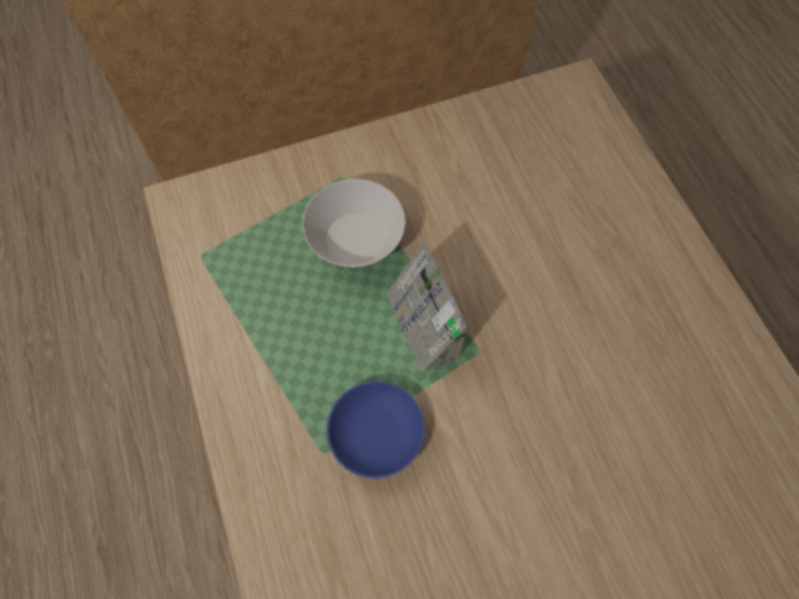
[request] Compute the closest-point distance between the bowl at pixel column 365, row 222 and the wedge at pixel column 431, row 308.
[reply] 27mm
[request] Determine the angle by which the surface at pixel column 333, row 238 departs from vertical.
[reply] 89 degrees
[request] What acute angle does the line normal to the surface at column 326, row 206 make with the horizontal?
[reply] 31 degrees
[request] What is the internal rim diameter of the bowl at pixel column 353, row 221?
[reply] 125mm
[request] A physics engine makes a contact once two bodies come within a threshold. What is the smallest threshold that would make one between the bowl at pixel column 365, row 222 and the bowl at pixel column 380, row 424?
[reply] 140mm
